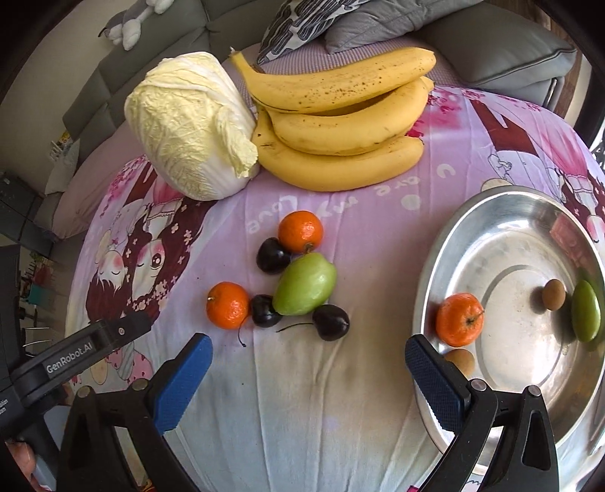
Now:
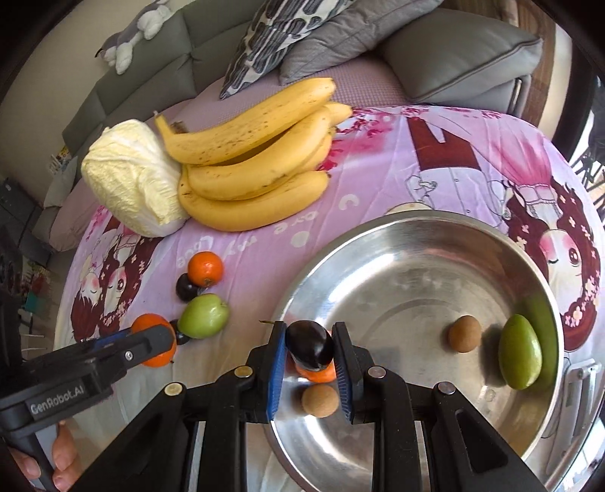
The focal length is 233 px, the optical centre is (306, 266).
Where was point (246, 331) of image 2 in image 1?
[365, 302]
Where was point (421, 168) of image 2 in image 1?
[496, 149]
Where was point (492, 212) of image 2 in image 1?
[554, 195]
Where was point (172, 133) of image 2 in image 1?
[256, 72]
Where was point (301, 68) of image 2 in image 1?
[352, 39]
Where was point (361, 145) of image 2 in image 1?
[438, 120]
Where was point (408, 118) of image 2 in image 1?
[471, 100]
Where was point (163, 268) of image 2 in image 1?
[224, 236]
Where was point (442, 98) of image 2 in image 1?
[493, 86]
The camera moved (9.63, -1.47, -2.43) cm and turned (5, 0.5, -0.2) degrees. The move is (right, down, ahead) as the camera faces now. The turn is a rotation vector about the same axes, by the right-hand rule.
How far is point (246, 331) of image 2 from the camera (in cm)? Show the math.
In image 1: (365, 302)
Lens distortion: small
With the camera's turn undone = (365, 302) rotated by (-5, -0.5, 0.2) degrees = (364, 323)
Disparity in x = 364 − 246 = 118 px
Pixels from centre = 364 − 306 = 58 px
Depth = (focal length × move right − pixels from centre × move ahead) / disparity = (233 × 9.63 − 58 × (-2.43)) / 118 = (2243.79 − (-140.94)) / 118 = 2384.73 / 118 = 20.2 cm
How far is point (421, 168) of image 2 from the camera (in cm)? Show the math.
In image 1: (496, 149)
Lens distortion: too large to triangulate
Depth by eye ≈ 21.4 cm
